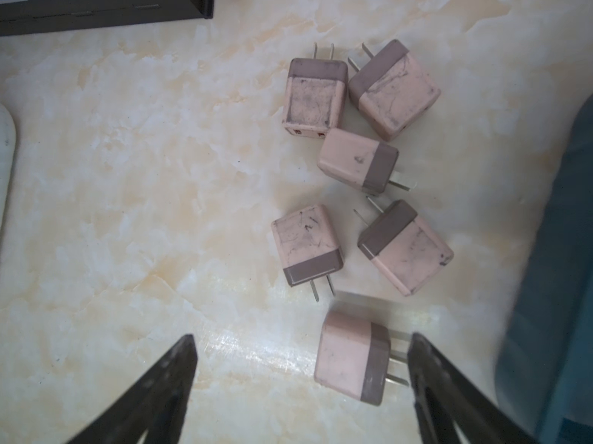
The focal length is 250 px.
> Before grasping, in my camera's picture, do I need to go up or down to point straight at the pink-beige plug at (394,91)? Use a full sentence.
From the wrist cam's viewpoint, getting the tool on the pink-beige plug at (394,91) means going up.
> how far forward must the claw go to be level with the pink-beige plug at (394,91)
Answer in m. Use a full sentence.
The along-axis distance from the fingertips to the pink-beige plug at (394,91) works out to 0.115 m.
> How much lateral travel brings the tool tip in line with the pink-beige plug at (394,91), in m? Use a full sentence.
Relative to the jaws, the side-to-side position of the pink-beige plug at (394,91) is 0.056 m right.
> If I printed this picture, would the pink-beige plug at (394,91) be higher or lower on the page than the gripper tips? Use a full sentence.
In the picture, the pink-beige plug at (394,91) appears higher than the gripper tips.
